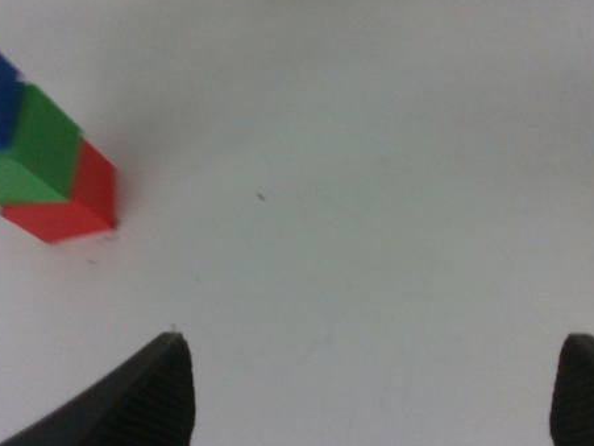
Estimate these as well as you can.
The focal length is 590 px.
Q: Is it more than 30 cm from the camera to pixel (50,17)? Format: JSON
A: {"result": true}
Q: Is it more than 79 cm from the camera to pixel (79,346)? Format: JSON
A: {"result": false}
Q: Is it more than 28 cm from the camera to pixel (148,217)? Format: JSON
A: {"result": true}
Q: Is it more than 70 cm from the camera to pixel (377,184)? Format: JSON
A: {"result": false}
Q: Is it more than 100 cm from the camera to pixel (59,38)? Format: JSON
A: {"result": false}
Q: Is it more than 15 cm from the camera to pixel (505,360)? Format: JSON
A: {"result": true}
